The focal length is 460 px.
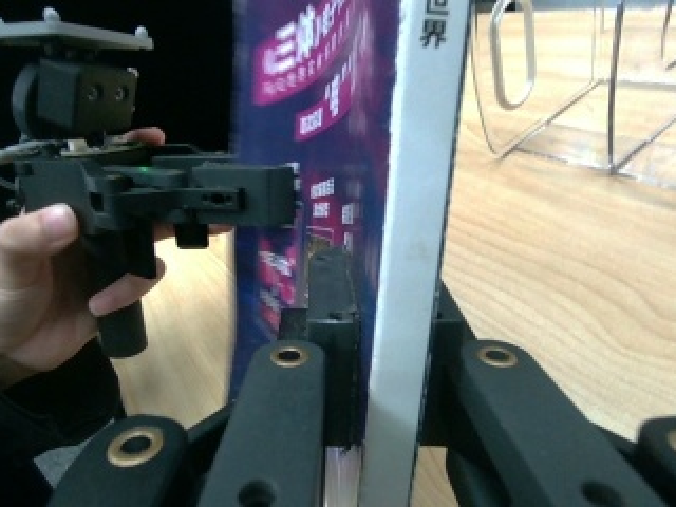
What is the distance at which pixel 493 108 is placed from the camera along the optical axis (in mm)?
425

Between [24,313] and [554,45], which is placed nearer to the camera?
[24,313]

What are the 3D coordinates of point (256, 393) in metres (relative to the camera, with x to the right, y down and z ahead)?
(-0.011, 0.019, 0.062)

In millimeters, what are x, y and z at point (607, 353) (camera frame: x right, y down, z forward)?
(128, 48, 222)

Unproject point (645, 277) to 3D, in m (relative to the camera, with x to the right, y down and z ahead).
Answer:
(0.161, 0.013, 0.244)

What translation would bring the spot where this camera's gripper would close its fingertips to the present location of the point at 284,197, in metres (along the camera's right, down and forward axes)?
(-0.027, -0.028, 0.067)

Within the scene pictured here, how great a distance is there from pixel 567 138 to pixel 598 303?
0.162 metres

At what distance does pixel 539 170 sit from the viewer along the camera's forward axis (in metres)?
0.338

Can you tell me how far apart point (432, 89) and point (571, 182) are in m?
0.301

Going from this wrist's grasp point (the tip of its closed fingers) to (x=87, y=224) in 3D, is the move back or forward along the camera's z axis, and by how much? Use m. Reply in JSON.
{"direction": "forward", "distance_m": 0.075}

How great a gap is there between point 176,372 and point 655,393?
0.905 feet

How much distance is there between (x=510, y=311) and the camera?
0.259 metres

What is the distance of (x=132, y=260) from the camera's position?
0.221 meters

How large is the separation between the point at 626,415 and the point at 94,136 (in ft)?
0.904

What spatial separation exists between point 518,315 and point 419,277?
215 mm

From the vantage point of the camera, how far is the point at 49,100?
202 mm

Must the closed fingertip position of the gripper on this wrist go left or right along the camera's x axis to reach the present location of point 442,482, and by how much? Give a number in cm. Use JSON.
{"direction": "right", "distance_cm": 3.9}

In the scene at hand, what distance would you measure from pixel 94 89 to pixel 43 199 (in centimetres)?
6.0

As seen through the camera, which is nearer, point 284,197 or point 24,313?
point 284,197

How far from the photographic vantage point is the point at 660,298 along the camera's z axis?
23.3cm

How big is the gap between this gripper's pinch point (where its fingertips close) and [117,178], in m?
0.114

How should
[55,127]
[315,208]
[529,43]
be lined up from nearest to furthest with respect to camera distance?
[315,208]
[55,127]
[529,43]

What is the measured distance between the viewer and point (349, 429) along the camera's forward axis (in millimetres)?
79

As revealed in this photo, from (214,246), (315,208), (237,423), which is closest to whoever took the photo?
(237,423)

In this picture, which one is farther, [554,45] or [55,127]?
[554,45]

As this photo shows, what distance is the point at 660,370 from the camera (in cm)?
20.8

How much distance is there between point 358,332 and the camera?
77 mm
